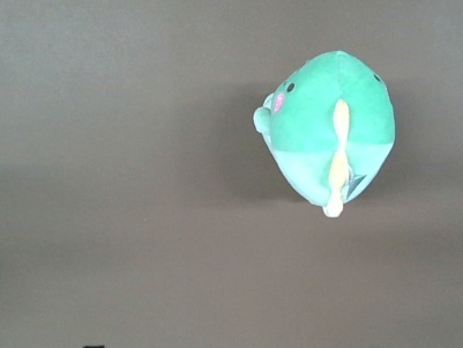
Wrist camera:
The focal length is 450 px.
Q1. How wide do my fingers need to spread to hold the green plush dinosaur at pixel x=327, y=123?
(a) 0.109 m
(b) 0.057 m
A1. a

